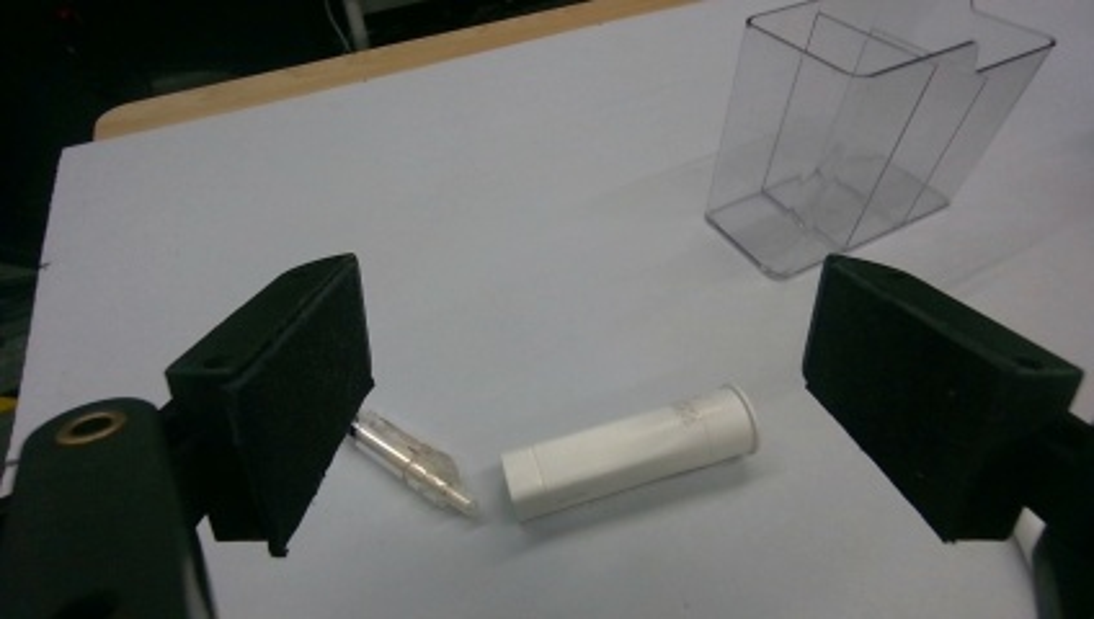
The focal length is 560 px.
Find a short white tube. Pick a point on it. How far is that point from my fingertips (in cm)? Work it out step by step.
Where the fingertips would meet: at (596, 319), depth ~ 11.2 cm
Short white tube: at (563, 470), depth ~ 18.8 cm
Ahead = object depth - fingertip depth = 18.8 - 11.2 = 7.6 cm
Right of the fingertips ~ -0.4 cm
Down from the fingertips ~ 5.2 cm
Straight-line distance = sqrt(ahead**2 + right**2 + down**2) = sqrt(7.6**2 + (-0.4)**2 + 5.2**2) = 9.2 cm
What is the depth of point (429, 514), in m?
0.199
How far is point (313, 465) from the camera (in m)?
0.082
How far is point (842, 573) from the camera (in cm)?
18.1
